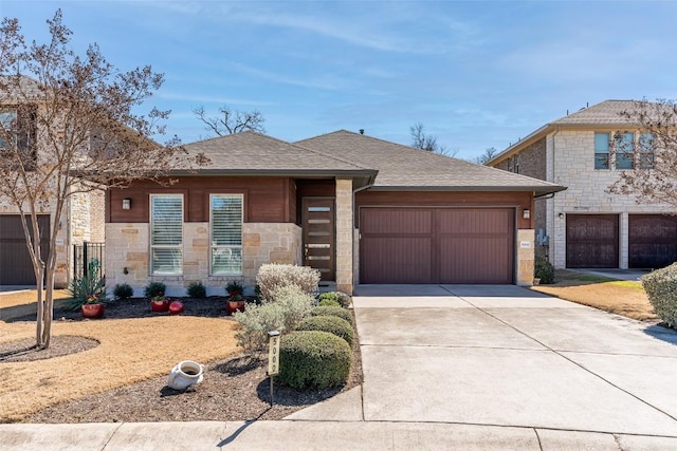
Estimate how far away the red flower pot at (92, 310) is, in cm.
784.2
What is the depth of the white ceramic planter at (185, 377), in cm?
414.5
